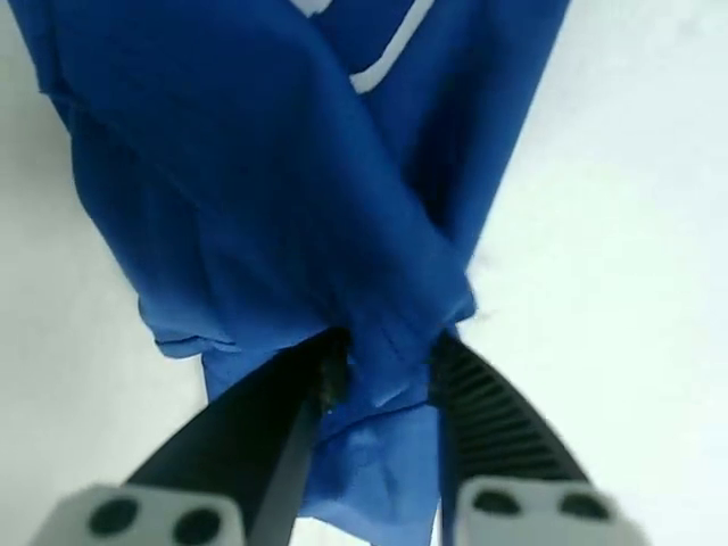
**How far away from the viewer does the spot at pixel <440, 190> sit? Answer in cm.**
14.7 centimetres

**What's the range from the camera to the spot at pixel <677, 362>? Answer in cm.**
19.1 centimetres

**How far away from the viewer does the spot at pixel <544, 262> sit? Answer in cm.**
17.3 centimetres

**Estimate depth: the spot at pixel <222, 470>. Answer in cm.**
8.4 centimetres

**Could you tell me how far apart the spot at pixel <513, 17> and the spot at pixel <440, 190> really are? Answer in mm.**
47 millimetres

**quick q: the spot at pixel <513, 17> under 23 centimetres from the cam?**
yes

